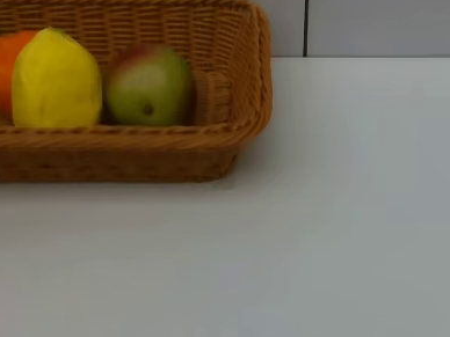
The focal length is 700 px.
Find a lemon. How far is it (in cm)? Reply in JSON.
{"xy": [55, 92], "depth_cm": 51.3}
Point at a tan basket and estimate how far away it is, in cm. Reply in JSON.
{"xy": [220, 33], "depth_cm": 63.5}
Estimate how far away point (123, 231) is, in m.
0.52
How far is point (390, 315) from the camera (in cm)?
47.0
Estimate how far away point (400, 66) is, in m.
0.68
